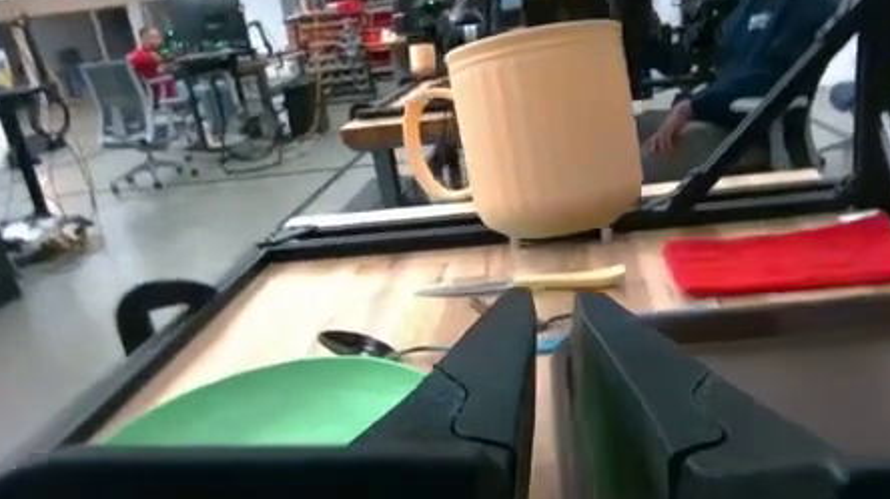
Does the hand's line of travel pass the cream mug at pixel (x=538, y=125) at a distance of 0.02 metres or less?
Yes

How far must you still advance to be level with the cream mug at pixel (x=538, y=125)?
0.180 metres or so.

